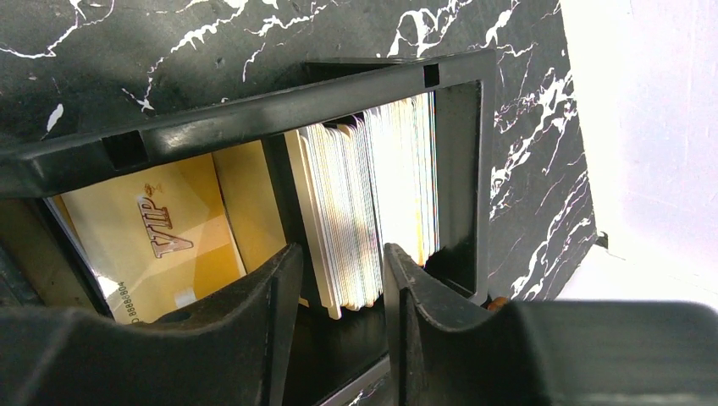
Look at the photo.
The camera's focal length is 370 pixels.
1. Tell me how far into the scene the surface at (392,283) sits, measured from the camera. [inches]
Close to 4.2 inches.
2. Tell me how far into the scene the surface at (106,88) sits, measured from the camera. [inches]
Close to 5.2 inches.
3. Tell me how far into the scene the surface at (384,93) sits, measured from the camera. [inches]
Close to 4.4 inches.
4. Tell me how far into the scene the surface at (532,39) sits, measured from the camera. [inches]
Close to 10.6 inches.
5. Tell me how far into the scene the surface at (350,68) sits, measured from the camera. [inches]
Close to 6.1 inches.
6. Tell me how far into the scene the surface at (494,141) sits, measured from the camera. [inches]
Close to 11.0 inches.
